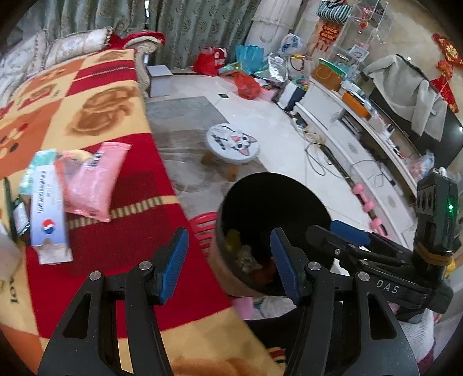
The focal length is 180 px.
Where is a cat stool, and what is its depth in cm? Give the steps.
Position in the image: (227, 143)
Edge pixels: (205, 136), (246, 162)
Span in the image = √((246 - 205)² + (162 - 136)²) = 49 px
True span ≈ 22.5 cm
Depth = focal length × true span / span in the image = 180 × 22.5 / 49 = 82.7 cm
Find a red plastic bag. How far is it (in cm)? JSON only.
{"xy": [211, 59], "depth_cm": 155.7}
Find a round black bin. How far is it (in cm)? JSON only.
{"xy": [264, 201], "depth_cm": 34.2}
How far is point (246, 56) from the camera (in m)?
1.557
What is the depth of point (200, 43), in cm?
152.0
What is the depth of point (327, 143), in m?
1.331
